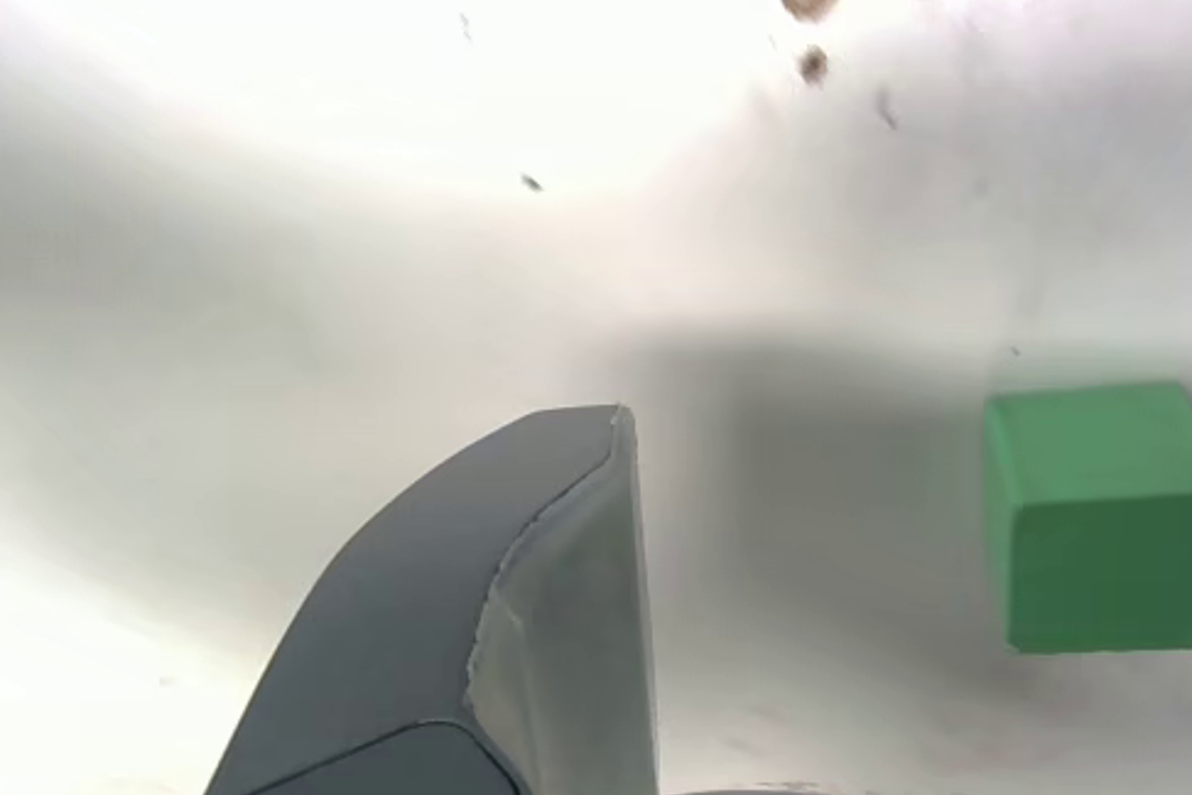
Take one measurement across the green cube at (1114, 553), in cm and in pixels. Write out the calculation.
True span ≈ 5.4 cm
Endpoints: (1110, 387), (1117, 647)
Apparent span = √((1117 - 1110)² + (647 - 387)²) = 260 px
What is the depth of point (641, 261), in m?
0.203
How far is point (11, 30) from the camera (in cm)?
19.4
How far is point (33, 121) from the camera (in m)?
0.205
